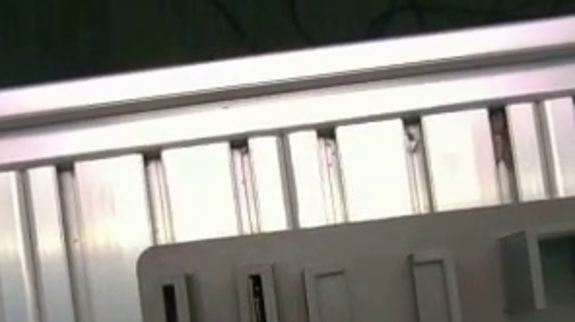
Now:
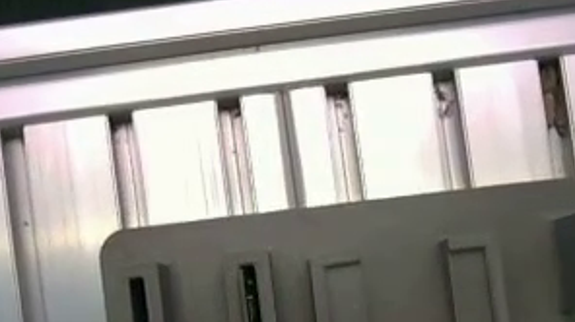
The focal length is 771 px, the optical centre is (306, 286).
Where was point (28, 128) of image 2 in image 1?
[78, 164]
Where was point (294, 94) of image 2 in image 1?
[291, 136]
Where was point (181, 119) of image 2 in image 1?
[200, 155]
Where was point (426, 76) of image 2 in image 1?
[397, 121]
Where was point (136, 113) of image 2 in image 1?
[165, 152]
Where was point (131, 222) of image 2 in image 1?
[160, 239]
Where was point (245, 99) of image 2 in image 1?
[252, 140]
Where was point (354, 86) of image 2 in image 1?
[340, 129]
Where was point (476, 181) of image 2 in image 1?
[438, 205]
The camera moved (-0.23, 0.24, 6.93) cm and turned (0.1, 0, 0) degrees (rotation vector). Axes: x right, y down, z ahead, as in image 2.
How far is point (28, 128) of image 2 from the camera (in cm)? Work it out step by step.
Same point in image 1: (78, 164)
Lens distortion: small
Without the rotation = (78, 164) rotated by (-0.1, 0, 0) degrees = (78, 165)
Parallax in x = 78 − 28 = 50 px
Pixels from centre = 78 − 306 = -228 px
Depth = (focal length × move right − pixels from centre × move ahead) ÷ parallax = (771 × (-0.23) − (-228) × 6.93) ÷ 50 = (-177.33 − (-1580.04)) ÷ 50 = 1402.71 ÷ 50 = 28.1 cm
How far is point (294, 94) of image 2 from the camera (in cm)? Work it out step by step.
Same point in image 1: (291, 136)
Lens distortion: small
Without the rotation = (291, 136) rotated by (-0.1, 0, 0) degrees = (291, 137)
Parallax in y = 137 − 94 = 43 px
Pixels from centre = 137 − 286 = -149 px
Depth = (focal length × move down − pixels from centre × move ahead) ÷ parallax = (771 × 0.24 − (-149) × 6.93) ÷ 43 = (185.04 − (-1032.57)) ÷ 43 = 1217.61 ÷ 43 = 28.3 cm
